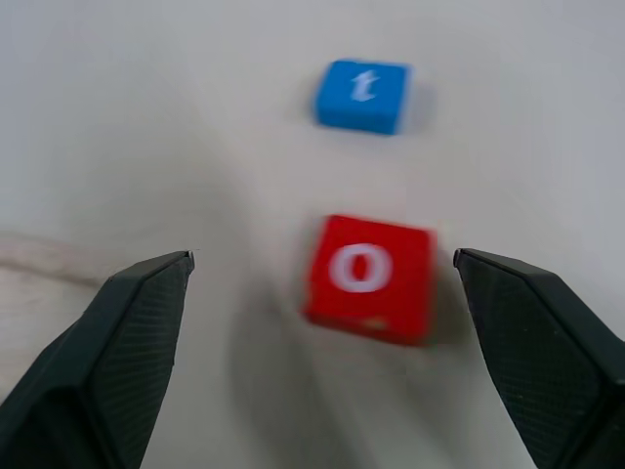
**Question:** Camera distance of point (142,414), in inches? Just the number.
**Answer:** 2.7

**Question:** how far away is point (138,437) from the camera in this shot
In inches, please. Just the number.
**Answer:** 2.7

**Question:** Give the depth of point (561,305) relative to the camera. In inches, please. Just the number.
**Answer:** 2.6

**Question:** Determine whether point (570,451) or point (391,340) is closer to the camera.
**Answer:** point (570,451)

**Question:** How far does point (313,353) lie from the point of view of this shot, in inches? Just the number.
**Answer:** 4.2

